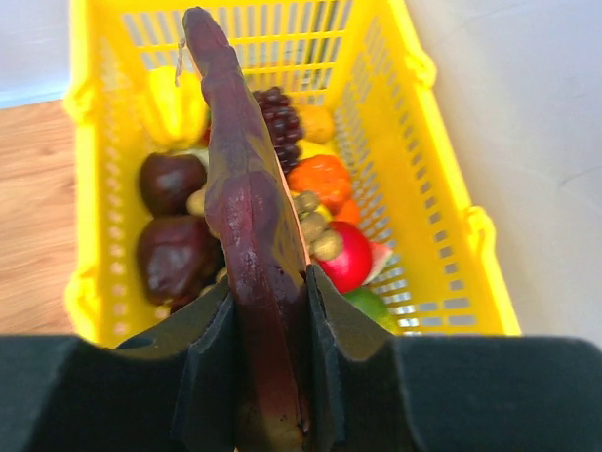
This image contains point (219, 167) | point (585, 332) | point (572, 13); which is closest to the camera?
point (219, 167)

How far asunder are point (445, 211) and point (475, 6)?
0.570ft

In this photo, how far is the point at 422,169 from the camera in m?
0.369

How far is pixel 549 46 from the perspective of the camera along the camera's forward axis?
26.2 centimetres

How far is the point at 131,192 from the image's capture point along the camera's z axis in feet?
1.211

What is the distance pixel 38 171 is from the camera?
0.539 meters

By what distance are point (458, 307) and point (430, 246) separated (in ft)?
0.207

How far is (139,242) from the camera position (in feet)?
1.114

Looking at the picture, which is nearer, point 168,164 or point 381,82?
point 168,164

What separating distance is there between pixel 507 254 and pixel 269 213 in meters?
0.304

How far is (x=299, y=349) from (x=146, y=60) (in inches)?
17.16

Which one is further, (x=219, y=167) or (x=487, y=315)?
(x=487, y=315)

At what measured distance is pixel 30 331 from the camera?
472 millimetres

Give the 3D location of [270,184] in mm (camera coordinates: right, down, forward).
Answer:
(-9, -13, 116)

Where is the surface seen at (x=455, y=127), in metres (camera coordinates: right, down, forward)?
(0.151, -0.097, 0.373)

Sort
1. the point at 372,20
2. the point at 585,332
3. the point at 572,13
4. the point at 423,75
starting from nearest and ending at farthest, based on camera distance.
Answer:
the point at 572,13 < the point at 585,332 < the point at 423,75 < the point at 372,20

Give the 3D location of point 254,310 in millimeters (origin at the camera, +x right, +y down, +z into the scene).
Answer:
(-13, 24, 107)

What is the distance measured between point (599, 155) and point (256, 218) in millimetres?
251

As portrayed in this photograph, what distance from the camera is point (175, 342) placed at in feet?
0.245

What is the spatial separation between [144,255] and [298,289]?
0.840ft

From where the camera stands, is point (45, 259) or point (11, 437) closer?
point (11, 437)

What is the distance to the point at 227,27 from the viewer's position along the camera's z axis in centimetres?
42.3

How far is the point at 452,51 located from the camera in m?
0.354
